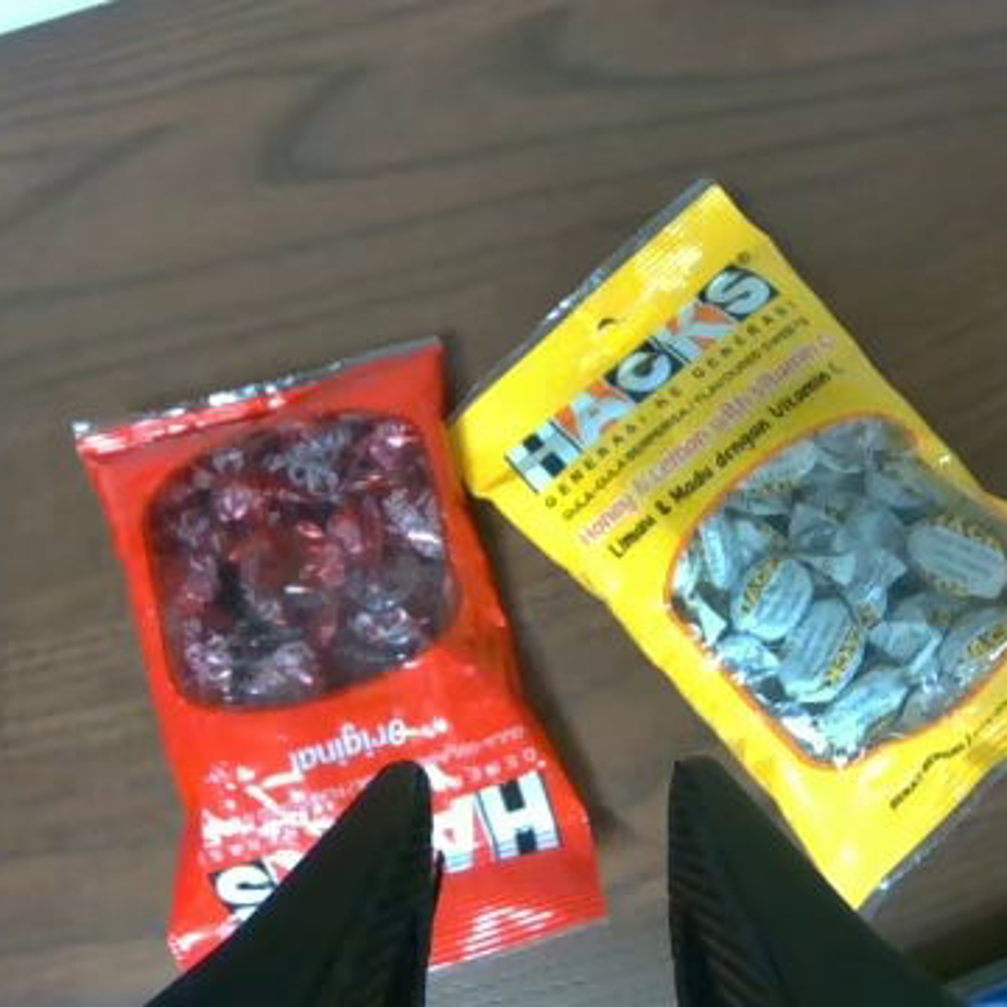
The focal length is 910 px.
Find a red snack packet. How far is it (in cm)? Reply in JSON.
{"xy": [311, 591], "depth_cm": 24.4}
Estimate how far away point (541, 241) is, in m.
0.293
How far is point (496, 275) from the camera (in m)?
0.292
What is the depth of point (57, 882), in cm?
25.5
